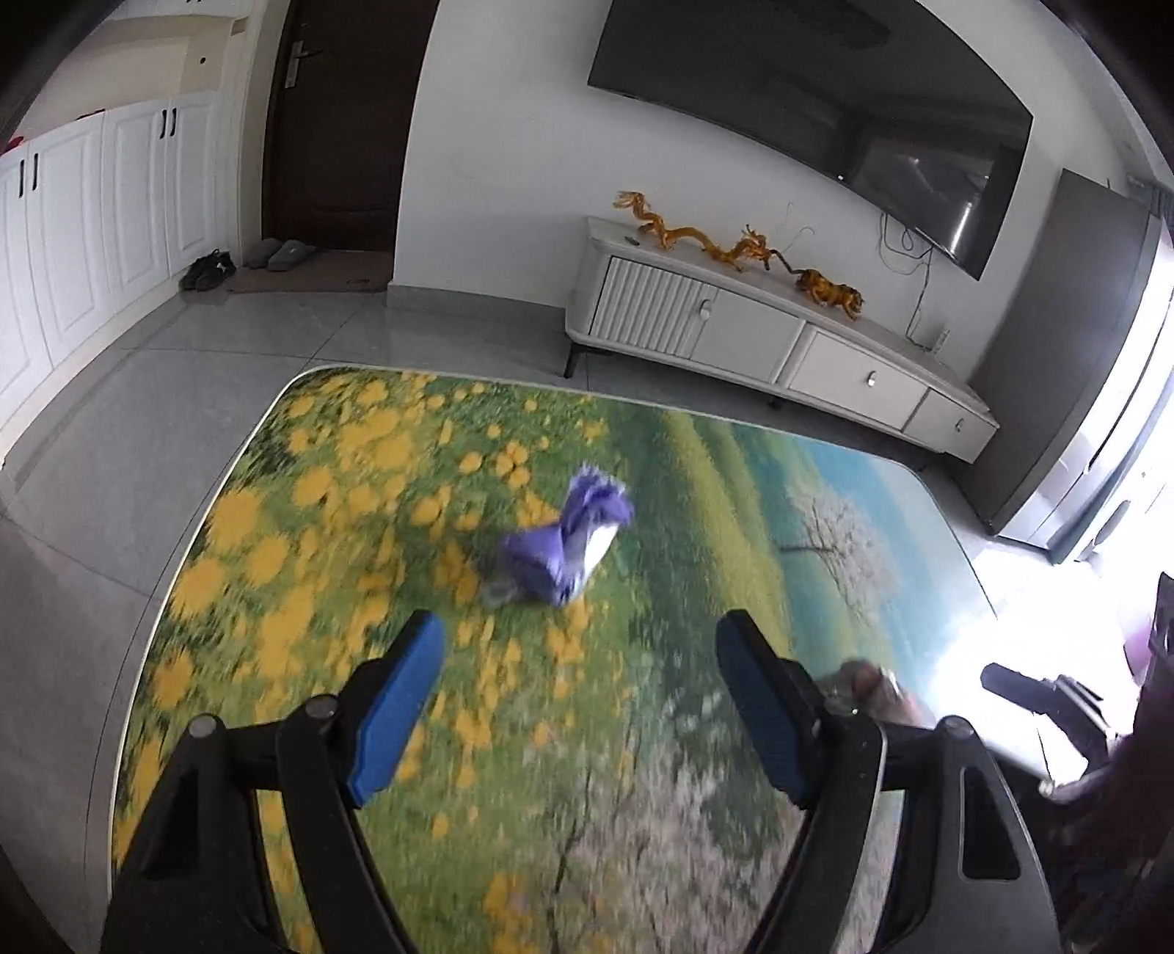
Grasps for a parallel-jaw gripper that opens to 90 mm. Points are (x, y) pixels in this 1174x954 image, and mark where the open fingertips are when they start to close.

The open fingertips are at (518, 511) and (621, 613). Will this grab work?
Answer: Yes

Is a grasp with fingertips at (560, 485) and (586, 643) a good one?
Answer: Yes

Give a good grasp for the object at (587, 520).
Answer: [[528, 522], [613, 593]]

